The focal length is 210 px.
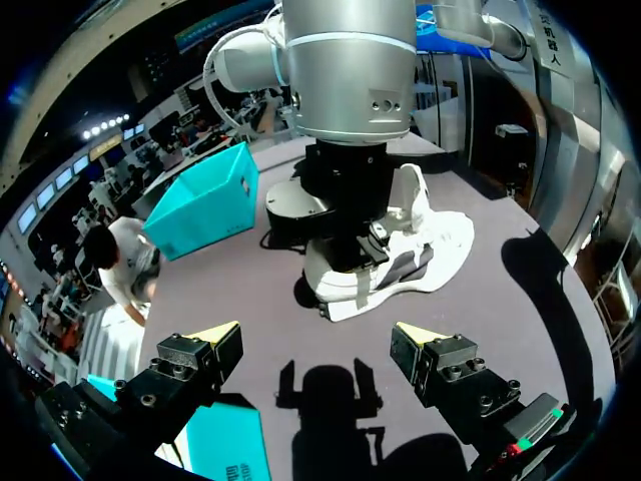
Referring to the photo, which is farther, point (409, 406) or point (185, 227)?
point (185, 227)

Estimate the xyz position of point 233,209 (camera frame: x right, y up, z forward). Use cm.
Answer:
(-20.1, 8.4, 47.1)

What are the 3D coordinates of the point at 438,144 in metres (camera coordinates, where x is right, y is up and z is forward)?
(1.199, 1.008, 1.707)

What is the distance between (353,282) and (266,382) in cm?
19.1

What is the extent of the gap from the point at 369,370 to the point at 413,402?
0.076m

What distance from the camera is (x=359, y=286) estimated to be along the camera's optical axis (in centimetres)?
25.7

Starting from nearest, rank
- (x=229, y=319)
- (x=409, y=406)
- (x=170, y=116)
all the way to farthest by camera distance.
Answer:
(x=409, y=406) < (x=229, y=319) < (x=170, y=116)

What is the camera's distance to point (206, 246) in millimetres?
522

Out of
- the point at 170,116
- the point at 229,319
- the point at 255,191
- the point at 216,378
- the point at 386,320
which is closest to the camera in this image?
the point at 216,378

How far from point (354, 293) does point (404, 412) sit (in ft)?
0.571

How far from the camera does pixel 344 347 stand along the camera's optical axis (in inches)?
10.54

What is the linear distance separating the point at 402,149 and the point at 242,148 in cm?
53.6

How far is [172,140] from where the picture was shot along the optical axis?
424.7cm

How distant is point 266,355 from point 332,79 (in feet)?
1.094

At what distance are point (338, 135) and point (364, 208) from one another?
71mm

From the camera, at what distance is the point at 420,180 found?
207mm

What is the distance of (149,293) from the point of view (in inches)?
35.19

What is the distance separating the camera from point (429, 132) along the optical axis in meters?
1.732

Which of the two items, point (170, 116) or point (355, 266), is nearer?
point (355, 266)

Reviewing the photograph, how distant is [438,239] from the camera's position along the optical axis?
26.6 cm

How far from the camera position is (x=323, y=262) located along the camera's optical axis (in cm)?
26.7

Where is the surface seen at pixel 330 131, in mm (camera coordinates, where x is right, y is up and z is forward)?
(8, 75, 126)

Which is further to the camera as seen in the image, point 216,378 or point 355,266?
point 355,266
